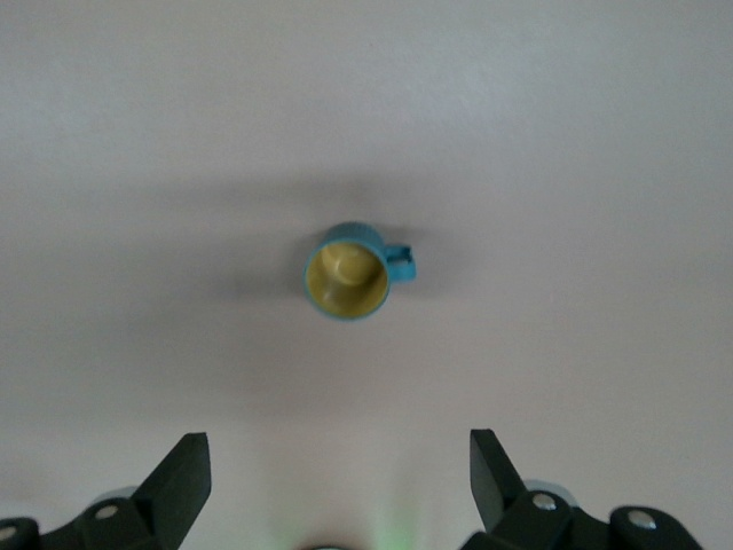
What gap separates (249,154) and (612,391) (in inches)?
20.38

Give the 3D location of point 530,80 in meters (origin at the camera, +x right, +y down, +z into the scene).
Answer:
(0.163, -0.198, 0.444)

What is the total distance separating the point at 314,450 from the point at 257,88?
456mm

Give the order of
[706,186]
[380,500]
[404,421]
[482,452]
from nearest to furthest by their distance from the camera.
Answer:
[482,452] → [706,186] → [404,421] → [380,500]

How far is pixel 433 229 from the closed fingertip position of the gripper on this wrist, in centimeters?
36.1

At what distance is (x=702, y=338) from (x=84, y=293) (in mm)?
749

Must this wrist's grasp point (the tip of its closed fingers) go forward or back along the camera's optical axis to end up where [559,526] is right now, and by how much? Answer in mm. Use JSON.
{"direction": "back", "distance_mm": 68}

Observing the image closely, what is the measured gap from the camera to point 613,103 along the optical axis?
446 millimetres

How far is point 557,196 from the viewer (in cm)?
47.8

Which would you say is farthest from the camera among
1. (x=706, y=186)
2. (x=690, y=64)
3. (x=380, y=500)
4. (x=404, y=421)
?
(x=380, y=500)

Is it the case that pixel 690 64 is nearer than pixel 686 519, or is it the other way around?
pixel 690 64

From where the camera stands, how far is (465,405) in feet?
1.853

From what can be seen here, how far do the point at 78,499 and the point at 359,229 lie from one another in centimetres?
58.9

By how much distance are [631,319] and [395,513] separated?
1.345 feet

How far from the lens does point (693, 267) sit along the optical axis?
0.494 meters

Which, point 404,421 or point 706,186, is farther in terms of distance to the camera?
point 404,421

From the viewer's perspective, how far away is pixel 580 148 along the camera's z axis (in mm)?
461

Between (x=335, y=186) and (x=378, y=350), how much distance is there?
0.205 m

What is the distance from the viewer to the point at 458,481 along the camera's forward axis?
0.603 m

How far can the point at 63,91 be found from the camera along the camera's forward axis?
1.537 ft

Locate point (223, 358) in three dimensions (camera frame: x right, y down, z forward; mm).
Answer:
(-185, 103, 561)

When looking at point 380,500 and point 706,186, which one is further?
point 380,500

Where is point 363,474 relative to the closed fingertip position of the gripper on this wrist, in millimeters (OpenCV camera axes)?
(3, 213, 444)

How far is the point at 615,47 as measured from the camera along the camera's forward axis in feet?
1.412

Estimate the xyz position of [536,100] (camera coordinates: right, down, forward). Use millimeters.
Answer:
(170, -180, 449)

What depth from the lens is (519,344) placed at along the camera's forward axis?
53.5 centimetres

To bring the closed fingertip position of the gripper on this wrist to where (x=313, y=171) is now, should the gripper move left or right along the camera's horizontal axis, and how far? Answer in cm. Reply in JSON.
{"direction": "left", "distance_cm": 5.0}
